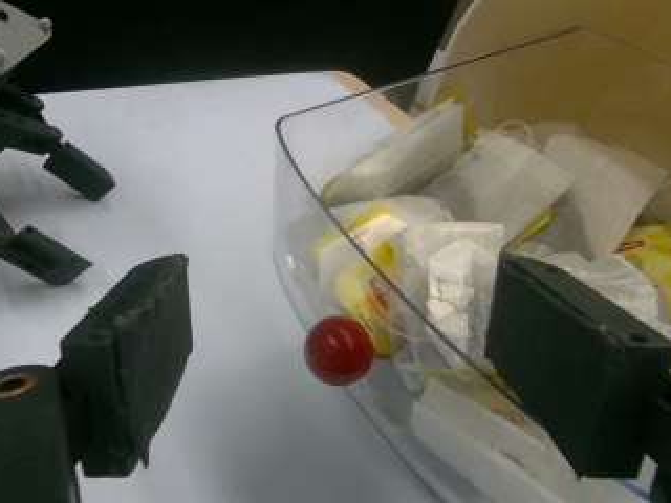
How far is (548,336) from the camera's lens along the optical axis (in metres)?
0.079

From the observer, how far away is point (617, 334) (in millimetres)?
67

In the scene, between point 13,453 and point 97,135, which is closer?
point 13,453

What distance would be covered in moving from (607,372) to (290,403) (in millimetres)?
188

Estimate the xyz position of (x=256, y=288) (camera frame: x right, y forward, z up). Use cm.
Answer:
(-5.0, 28.2, -2.3)

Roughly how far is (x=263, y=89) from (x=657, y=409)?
47.1 cm

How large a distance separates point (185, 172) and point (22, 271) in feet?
0.459

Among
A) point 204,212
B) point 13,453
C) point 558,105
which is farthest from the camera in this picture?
point 204,212

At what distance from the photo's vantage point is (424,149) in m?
0.158

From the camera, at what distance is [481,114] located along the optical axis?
7.22 inches

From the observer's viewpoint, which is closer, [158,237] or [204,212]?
[158,237]

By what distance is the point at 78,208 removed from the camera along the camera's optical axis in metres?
0.290

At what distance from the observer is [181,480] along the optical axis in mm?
193

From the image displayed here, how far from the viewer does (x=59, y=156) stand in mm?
272

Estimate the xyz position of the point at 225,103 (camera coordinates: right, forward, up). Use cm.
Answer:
(-10.8, 43.8, 14.5)

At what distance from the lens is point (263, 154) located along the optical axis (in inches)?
15.39

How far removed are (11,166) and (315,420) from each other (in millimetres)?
271
